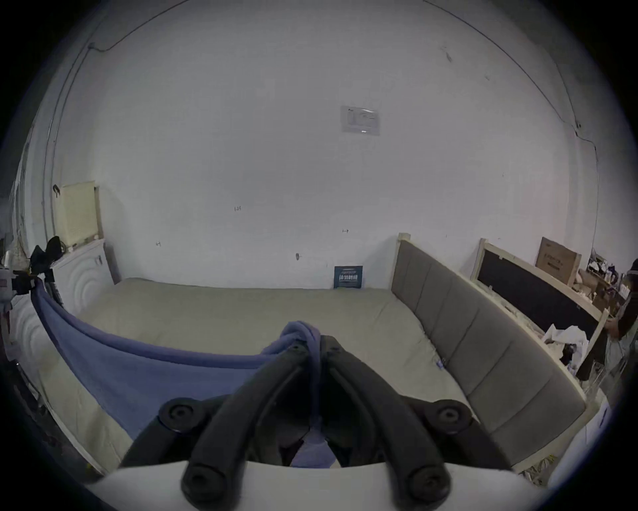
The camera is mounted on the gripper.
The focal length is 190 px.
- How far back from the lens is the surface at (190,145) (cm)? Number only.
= 80.1
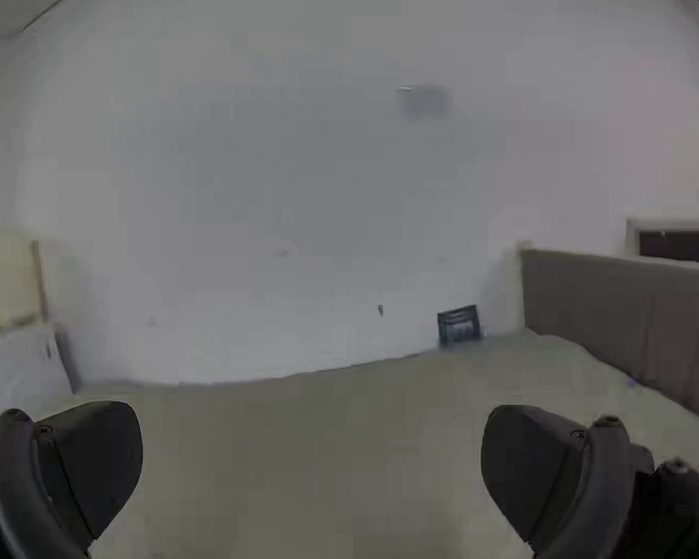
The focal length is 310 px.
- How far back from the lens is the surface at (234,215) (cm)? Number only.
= 109.9
